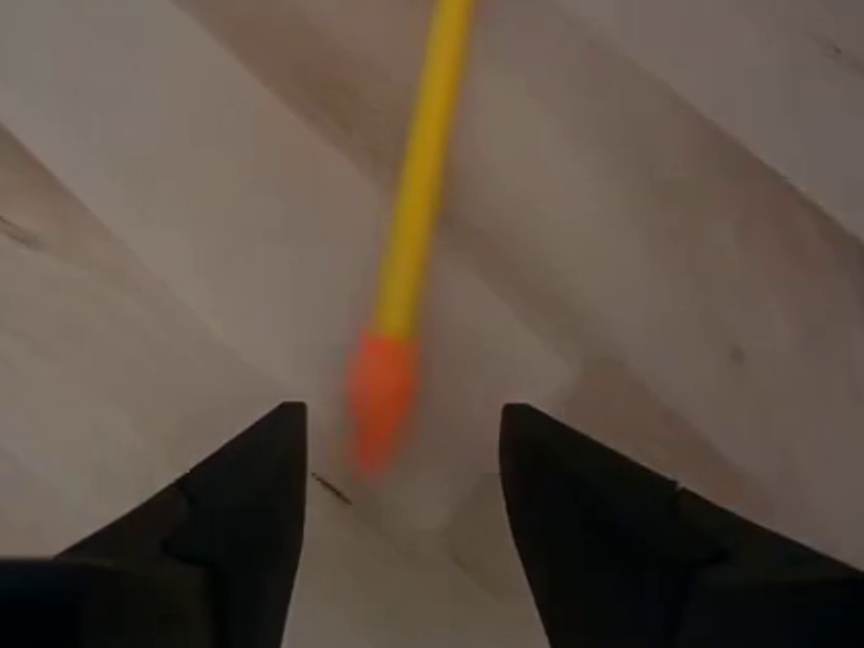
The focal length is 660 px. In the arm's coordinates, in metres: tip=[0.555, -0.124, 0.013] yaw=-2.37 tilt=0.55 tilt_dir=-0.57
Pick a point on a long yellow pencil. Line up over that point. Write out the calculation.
Long yellow pencil: at (382, 392)
Where the gripper would land: (421, 439)
Gap right in the picture ≈ -0.006 m
Gap up in the picture ≈ 0.008 m
Picture right, in the arm's axes = (cos(yaw), sin(yaw)) = (cos(-2.37), sin(-2.37)) = (-0.717, -0.697)
Picture up, in the arm's axes = (-sin(yaw), cos(yaw)) = (0.697, -0.717)
Move = gap right × picture right + gap up × picture up = -0.006 × (-0.717, -0.697) + 0.008 × (0.697, -0.717) = (0.010, -0.002) m
Target = tip + move = (0.555, -0.124) + (0.010, -0.002) = (0.565, -0.126) m
Distance to move = √(0.010² + (-0.002)²) = 0.010 m
Already lined up (within 0.02 m)? 0.010 < 0.02, so yes
